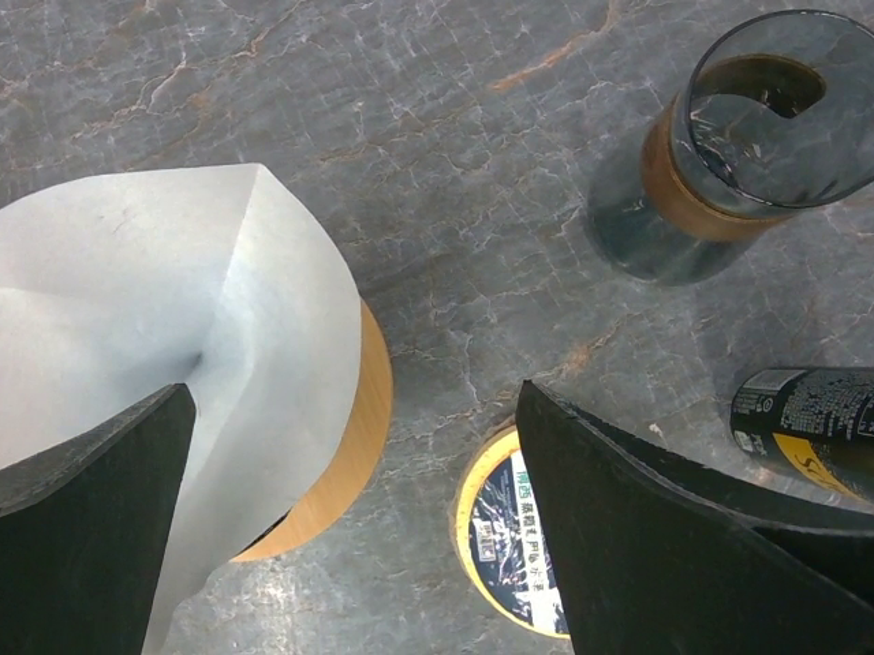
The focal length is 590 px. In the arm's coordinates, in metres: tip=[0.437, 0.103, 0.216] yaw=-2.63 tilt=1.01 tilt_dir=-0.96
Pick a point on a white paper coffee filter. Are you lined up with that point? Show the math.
White paper coffee filter: pixel (112, 328)
Spot straight below the gripper: (352, 398)
Error right in the image ≈ -0.058 m
Error up in the image ≈ 0.018 m
Image right, in the arm's axes = (cos(yaw), sin(yaw)) = (cos(-2.63), sin(-2.63)) = (-0.872, -0.490)
Image up, in the arm's axes = (-sin(yaw), cos(yaw)) = (0.490, -0.872)
Move = error right · image right + error up · image up = -0.058 · (-0.872, -0.490) + 0.018 · (0.490, -0.872) = (0.059, 0.013) m
Goal = tip + move = (0.437, 0.103) + (0.059, 0.013) = (0.496, 0.116) m
Length of the move = √(0.059² + 0.013²) = 0.060 m
Lined up (within 0.02 m)? 0.060 ≥ 0.02, so no
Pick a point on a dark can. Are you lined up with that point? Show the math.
Dark can: pixel (850, 423)
Spot straight below the gripper: (352, 398)
Error right in the image ≈ 0.174 m
Error up in the image ≈ -0.011 m
Image right, in the arm's axes = (cos(yaw), sin(yaw)) = (cos(-2.63), sin(-2.63)) = (-0.872, -0.490)
Image up, in the arm's axes = (-sin(yaw), cos(yaw)) = (0.490, -0.872)
Move = error right · image right + error up · image up = 0.174 · (-0.872, -0.490) + (-0.011) · (0.490, -0.872) = (-0.157, -0.076) m
Goal = tip + move = (0.437, 0.103) + (-0.157, -0.076) = (0.280, 0.027) m
Length of the move = √((-0.157)² + (-0.076)²) = 0.174 m
Lined up (within 0.02 m)? 0.174 ≥ 0.02, so no
